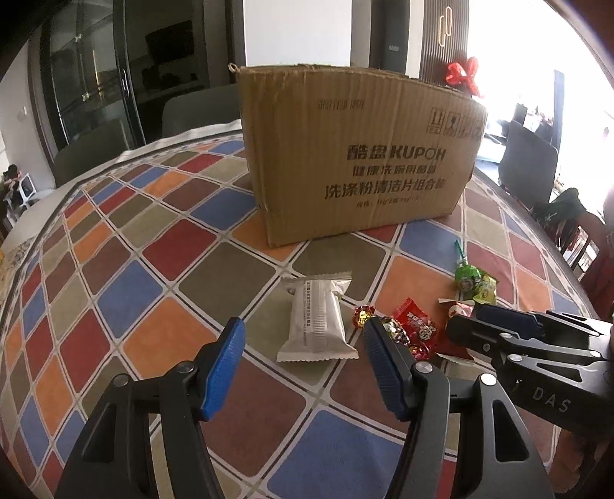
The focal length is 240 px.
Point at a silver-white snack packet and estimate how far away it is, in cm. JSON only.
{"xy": [317, 319], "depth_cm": 14.2}
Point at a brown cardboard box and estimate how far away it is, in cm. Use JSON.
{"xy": [357, 154], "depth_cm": 15.9}
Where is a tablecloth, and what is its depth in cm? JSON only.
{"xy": [154, 269], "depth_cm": 20.1}
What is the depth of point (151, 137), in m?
2.30
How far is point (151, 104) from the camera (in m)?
2.12
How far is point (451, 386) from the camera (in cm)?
6.5
